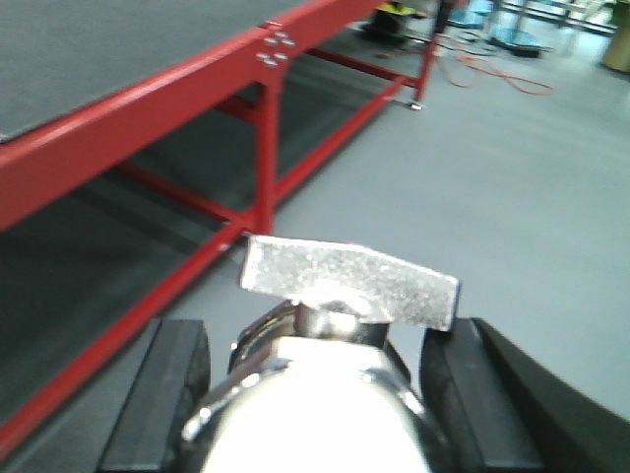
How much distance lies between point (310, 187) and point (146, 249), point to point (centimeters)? 65.4 centimeters
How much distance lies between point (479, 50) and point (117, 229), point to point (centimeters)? 246.3 centimeters
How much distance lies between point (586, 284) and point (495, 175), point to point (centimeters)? 60.4 centimeters
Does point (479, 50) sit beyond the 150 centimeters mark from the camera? Yes
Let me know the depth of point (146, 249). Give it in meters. 1.575 meters
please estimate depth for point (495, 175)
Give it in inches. 81.3 inches
